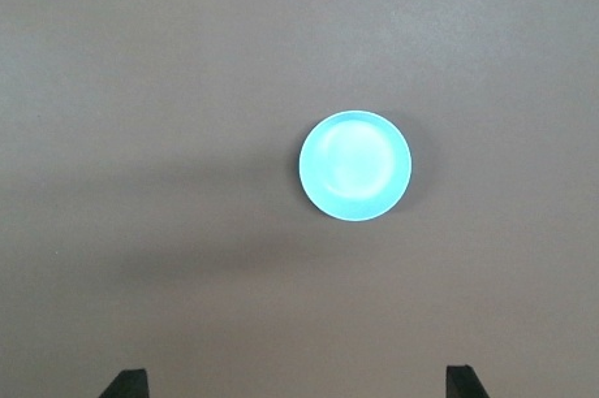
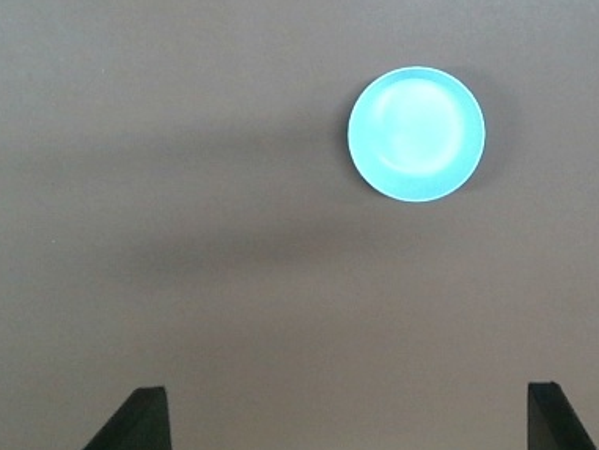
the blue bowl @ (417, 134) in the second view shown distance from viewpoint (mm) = 576
